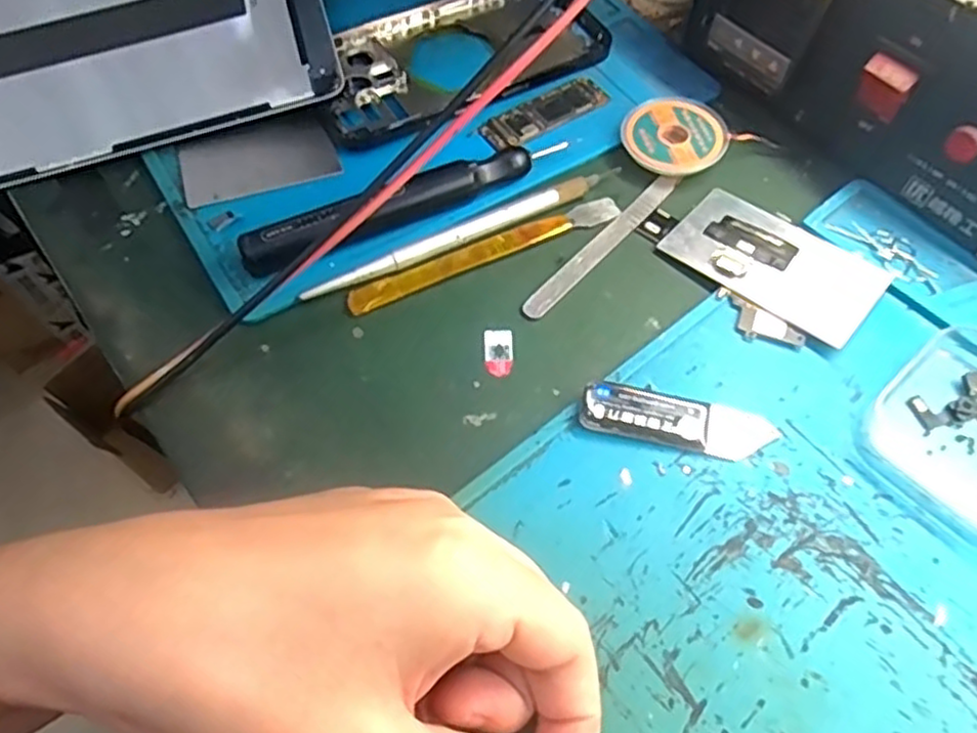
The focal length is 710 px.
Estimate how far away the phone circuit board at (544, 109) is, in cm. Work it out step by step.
Edge pixels: (486, 140), (598, 85)
Actual size across the view ≈ 5.8 cm
Apparent size = √((598 - 486)² + (140 - 85)²) = 125 px
Distance from the camera = focal length · actual size / apparent size = 710 · 5.8 / 125 = 32.9 cm
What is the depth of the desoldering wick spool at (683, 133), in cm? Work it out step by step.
Edge pixels: (620, 141), (764, 141)
Actual size across the view ≈ 6.4 cm
Apparent size = 764 - 620 = 144 px
Distance from the camera = focal length · actual size / apparent size = 710 · 6.4 / 144 = 31.6 cm
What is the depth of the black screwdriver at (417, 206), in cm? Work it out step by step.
Edge pixels: (242, 258), (563, 148)
Actual size across the view ≈ 13.8 cm
Apparent size = √((563 - 242)² + (258 - 148)²) = 339 px
Distance from the camera = focal length · actual size / apparent size = 710 · 13.8 / 339 = 28.9 cm
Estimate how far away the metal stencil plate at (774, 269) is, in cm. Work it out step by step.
Edge pixels: (685, 217), (868, 315)
Actual size across the view ≈ 8.3 cm
Apparent size = √((868 - 685)² + (315 - 217)²) = 208 px
Distance from the camera = focal length · actual size / apparent size = 710 · 8.3 / 208 = 28.3 cm
